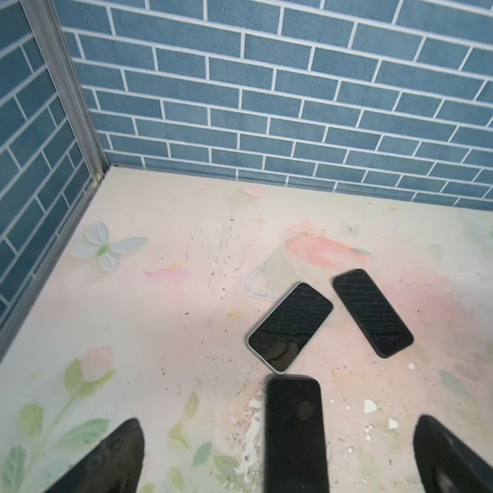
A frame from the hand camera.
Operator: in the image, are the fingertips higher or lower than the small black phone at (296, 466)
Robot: higher
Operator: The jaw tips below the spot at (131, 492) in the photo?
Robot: no
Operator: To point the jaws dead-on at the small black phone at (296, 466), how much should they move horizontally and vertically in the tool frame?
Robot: right by 2.6 centimetres; down by 24.9 centimetres
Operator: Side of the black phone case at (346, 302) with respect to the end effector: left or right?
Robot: right
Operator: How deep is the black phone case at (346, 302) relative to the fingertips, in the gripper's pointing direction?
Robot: about 33.4 centimetres
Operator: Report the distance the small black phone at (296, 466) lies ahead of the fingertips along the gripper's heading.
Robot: about 13.1 centimetres
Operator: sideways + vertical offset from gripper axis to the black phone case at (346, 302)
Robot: right by 12.3 centimetres; down by 17.1 centimetres
